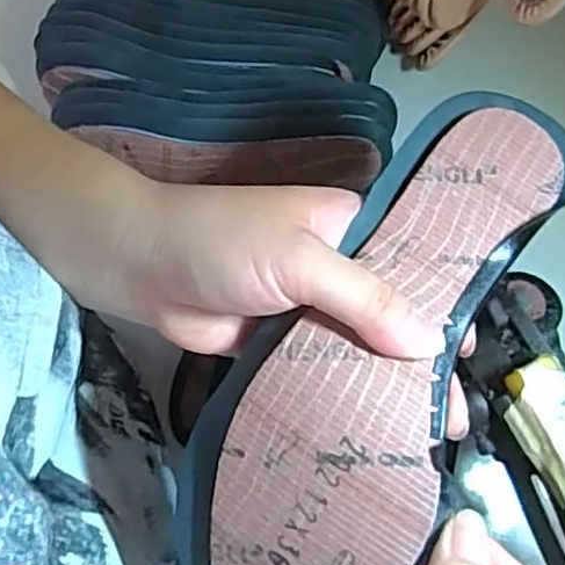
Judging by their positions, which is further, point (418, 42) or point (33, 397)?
point (418, 42)

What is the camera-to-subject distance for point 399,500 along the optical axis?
0.849 ft

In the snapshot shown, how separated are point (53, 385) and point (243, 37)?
277 mm

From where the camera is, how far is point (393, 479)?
0.849 feet

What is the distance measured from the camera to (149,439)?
41.2cm

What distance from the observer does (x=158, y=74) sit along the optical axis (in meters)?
0.45

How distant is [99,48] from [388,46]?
0.724 feet

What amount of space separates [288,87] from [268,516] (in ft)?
0.93

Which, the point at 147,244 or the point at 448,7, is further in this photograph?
the point at 448,7

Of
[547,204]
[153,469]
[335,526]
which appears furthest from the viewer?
[153,469]

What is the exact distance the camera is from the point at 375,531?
0.26 meters

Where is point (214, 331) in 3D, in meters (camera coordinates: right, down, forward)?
(-0.027, 0.018, 0.289)

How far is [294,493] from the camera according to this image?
0.27m

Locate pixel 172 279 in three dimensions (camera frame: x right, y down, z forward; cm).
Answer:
(-4.0, -0.2, 27.0)

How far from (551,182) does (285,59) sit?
23.7 cm

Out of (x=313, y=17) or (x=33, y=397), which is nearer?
(x=33, y=397)

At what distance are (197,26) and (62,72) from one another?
0.10 metres

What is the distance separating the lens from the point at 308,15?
1.583 ft

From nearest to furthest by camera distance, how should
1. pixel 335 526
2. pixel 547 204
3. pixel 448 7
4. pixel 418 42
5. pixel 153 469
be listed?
pixel 335 526 → pixel 547 204 → pixel 153 469 → pixel 448 7 → pixel 418 42

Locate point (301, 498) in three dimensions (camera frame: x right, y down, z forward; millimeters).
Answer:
(7, 74, 265)

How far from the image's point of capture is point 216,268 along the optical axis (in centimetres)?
25.6

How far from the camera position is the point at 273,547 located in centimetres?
27.1
